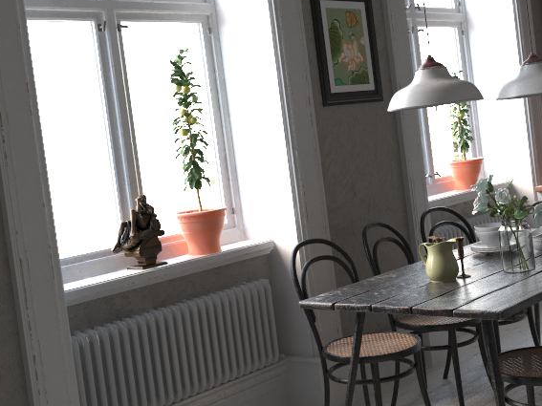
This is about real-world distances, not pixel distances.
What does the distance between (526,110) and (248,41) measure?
2587mm

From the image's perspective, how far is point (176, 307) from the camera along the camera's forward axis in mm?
3744

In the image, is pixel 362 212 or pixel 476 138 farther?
pixel 476 138

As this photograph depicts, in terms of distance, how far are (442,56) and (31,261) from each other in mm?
10449

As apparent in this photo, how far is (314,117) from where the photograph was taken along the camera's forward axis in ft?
13.9

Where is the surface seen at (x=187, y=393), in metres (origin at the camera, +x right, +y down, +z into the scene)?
(-0.37, 0.84, 3.77)

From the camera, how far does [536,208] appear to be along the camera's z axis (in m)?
3.42

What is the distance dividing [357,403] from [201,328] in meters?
1.04

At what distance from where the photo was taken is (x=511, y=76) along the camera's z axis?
5.98 meters

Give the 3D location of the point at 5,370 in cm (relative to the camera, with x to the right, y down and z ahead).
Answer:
(-95, 60, 300)

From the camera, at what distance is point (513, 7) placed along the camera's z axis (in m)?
5.90

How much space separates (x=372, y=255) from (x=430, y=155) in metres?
1.39

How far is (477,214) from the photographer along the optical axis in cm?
585

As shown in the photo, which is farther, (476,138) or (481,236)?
(476,138)

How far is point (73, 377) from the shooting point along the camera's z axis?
125 inches

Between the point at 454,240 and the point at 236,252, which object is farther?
the point at 236,252

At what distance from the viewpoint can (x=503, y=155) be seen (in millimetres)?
6105

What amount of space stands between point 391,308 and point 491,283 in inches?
18.7

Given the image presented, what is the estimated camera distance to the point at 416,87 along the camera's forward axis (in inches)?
130

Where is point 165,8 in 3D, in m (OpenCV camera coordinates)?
(-0.51, -0.95, 4.09)

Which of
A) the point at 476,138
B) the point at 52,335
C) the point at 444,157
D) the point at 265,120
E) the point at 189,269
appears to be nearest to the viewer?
the point at 52,335

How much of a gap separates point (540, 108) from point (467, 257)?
240 cm

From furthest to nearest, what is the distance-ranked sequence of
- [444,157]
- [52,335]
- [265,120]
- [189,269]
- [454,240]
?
1. [444,157]
2. [265,120]
3. [189,269]
4. [454,240]
5. [52,335]
